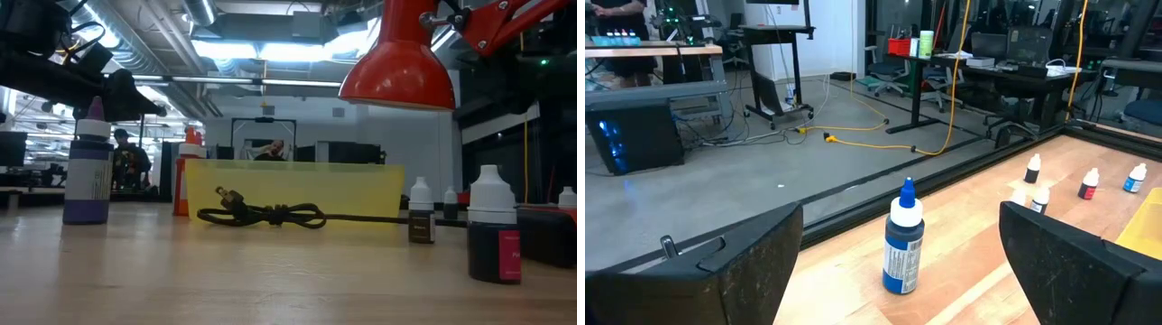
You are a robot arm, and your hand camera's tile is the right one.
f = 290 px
**Question:** closer to camera: the blue-topped bottle at (903, 236) or the surface at (832, 58)? Reply in plain English.
**Answer:** Comparing how far the blue-topped bottle at (903, 236) and the surface at (832, 58) are from the camera, the nearer is the blue-topped bottle at (903, 236).

**Question:** From where this photo was taken, how far away is the surface at (650, 73)? Roughly is fine. Reply in plain English.
**Answer:** Relative to the camera, the surface at (650, 73) sits at a depth of 2.4m.

**Question:** The blue-topped bottle at (903, 236) is how far from the surface at (1107, 65)? Roughly is fine. Reply in plain English.
**Answer:** The blue-topped bottle at (903, 236) lies at a distance from the surface at (1107, 65) of about 1.0m.

